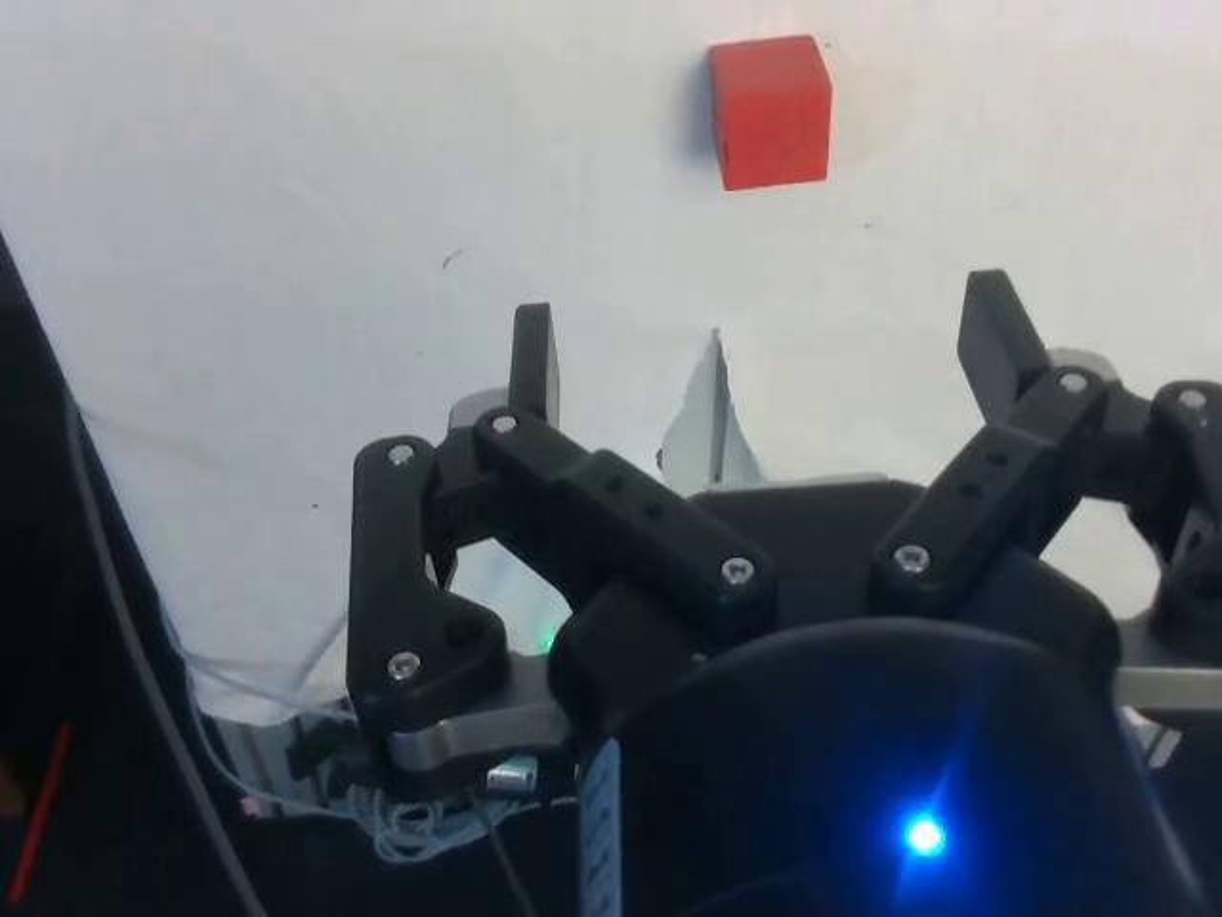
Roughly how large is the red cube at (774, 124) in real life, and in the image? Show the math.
True size ≈ 6.6 cm
Edges: (766, 41), (781, 183)
Size in pixels = √((781 − 766)² + (183 − 41)²) = 143 px
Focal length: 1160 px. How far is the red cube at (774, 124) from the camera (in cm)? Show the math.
Distance = focal length × true size ÷ size in pixels = 1160 × 6.6 ÷ 143 = 53.5 cm
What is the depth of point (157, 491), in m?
0.740
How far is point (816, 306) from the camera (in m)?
0.663
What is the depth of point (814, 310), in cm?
66.5
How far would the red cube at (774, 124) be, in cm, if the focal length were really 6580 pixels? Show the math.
Distance = focal length × true size ÷ size in pixels = 6580 × 6.6 ÷ 143 = 303.7 cm
